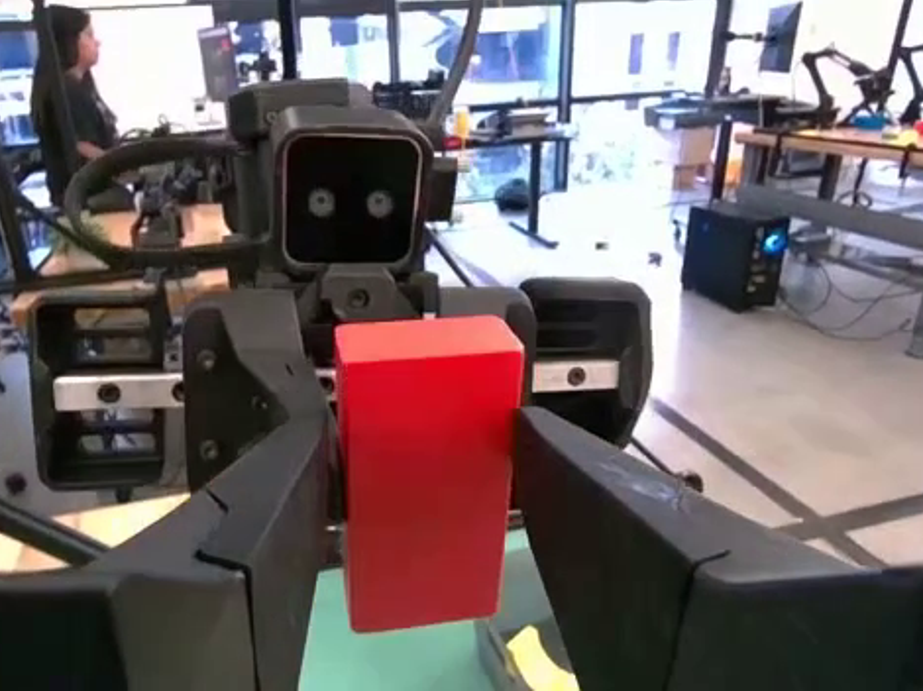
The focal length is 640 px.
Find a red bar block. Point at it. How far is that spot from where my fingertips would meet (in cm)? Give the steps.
Where the fingertips would meet: pixel (436, 443), depth ~ 10.9 cm
Red bar block: pixel (429, 373), depth ~ 9.6 cm
Ahead = object depth - fingertip depth = 9.6 - 10.9 = -1.3 cm
Right of the fingertips ~ -0.2 cm
Down from the fingertips ~ -1.3 cm
Total distance = sqrt(ahead**2 + right**2 + down**2) = sqrt((-1.3)**2 + (-0.2)**2 + (-1.3)**2) = 1.8 cm
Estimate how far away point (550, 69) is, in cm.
469.2
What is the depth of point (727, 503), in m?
1.953
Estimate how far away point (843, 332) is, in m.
2.996
